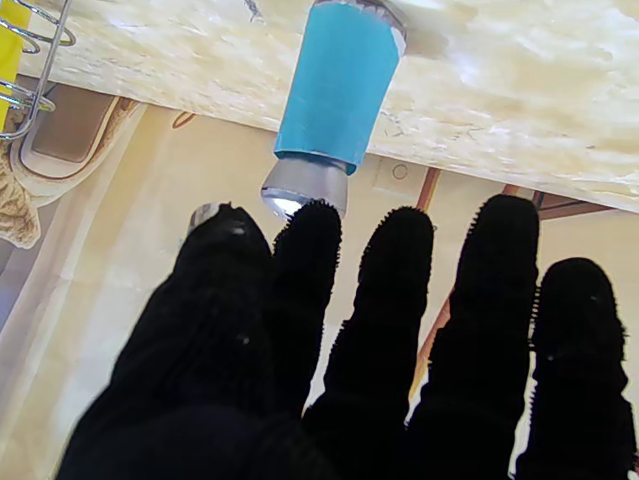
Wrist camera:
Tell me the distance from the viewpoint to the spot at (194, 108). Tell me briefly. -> Roughly 47.7 cm from the viewpoint.
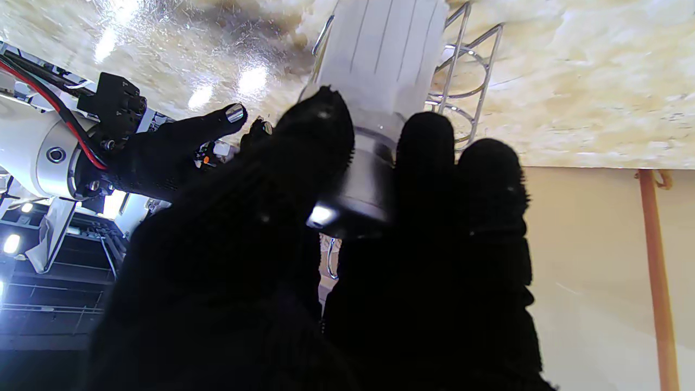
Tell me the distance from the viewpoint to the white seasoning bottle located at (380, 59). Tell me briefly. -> Roughly 12.4 cm from the viewpoint.
